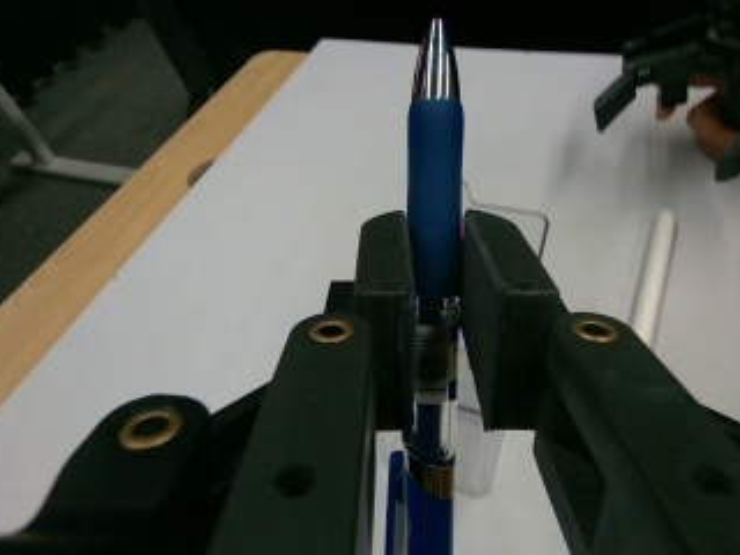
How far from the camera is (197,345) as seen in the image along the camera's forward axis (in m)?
0.35

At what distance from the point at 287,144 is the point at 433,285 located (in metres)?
0.42

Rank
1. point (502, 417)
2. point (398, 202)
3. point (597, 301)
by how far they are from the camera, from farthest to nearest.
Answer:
point (398, 202) > point (597, 301) > point (502, 417)

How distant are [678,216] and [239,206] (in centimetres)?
35.5

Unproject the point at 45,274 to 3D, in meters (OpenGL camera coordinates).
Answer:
(-0.279, 0.003, -0.448)

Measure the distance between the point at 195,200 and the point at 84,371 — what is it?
17.3 cm

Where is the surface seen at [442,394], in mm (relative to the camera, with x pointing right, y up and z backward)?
(15, -23, -99)

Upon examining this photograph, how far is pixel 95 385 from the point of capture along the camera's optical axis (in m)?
0.34

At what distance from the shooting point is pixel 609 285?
1.100 feet

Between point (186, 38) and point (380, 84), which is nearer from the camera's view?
point (380, 84)

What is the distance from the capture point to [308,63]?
0.59 meters

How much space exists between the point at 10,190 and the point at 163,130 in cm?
51.4

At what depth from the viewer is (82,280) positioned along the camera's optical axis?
1.425ft

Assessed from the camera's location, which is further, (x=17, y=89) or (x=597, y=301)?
(x=17, y=89)

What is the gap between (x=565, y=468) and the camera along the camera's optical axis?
70 millimetres

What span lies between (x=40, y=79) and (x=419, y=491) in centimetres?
257.1

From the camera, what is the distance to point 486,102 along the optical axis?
491mm

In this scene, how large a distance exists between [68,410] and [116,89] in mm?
2080

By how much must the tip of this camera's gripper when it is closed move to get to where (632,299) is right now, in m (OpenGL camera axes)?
(0.165, -0.019, -0.219)

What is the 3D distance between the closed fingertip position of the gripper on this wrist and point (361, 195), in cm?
33.0

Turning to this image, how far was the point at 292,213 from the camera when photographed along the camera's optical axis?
1.401ft

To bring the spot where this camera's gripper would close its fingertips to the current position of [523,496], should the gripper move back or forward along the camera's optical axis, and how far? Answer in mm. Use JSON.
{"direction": "forward", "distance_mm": 152}

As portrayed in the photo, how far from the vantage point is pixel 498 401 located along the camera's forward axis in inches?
3.19

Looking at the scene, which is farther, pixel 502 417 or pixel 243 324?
pixel 243 324

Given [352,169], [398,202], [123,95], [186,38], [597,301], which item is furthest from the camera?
[123,95]

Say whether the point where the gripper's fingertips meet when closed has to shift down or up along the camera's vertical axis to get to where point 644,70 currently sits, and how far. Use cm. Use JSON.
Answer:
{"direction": "up", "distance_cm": 14.2}

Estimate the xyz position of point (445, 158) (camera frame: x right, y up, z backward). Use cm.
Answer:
(1.4, 2.2, -9.4)
